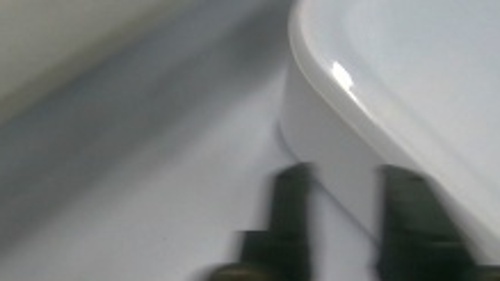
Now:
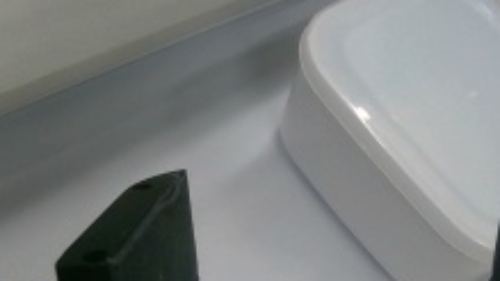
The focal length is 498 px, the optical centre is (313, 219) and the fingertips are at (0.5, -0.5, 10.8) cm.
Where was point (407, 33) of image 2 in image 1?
out of view
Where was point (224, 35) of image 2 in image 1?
[204, 14]
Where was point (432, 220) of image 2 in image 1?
[468, 230]
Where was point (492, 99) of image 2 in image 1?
out of view
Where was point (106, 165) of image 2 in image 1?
[100, 184]
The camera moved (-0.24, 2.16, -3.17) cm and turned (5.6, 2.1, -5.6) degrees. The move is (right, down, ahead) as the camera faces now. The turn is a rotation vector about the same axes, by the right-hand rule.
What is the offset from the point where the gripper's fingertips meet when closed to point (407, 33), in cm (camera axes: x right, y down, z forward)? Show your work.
Same point in image 1: out of view, so can't triangulate
Depth by eye ≈ 20.4 cm
Right of the camera = (x − centre x) × depth / focal length = (407 − 313) × 20.4 / 498 = 3.9 cm
Down from the camera = (y − centre y) × depth / focal length = (33 − 219) × 20.4 / 498 = -7.6 cm
Offset = (right, down, depth) − fingertips = (3.9, -7.6, 20.4) − (0.5, -0.5, 10.8) = (3.4, -7.1, 9.6) cm
Between the fingers? no
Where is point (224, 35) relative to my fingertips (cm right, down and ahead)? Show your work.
Same point in image 1: (204, 14)
Lens distortion: small
Without the rotation = (204, 14) rotated by (-5.6, -2.1, 5.6) degrees = (207, 57)
Disparity in y = 57 − 35 = 22 px
Pixels from centre = 57 − 219 = -162 px
Depth = (focal length × move down − pixels from centre × move ahead) / disparity = (498 × 2.16 − (-162) × (-3.17)) / 22 = (1075.68 − 513.54) / 22 = 562.14 / 22 = 25.6 cm
Right of the camera = (x − centre x) × depth / focal length = (224 − 313) × 25.6 / 498 = -4.6 cm
Down from the camera = (y − centre y) × depth / focal length = (35 − 219) × 25.6 / 498 = -9.5 cm
Offset = (right, down, depth) − fingertips = (-4.6, -9.5, 25.6) − (0.5, -0.5, 10.8) = (-5.1, -9.0, 14.8) cm
Between the fingers? no
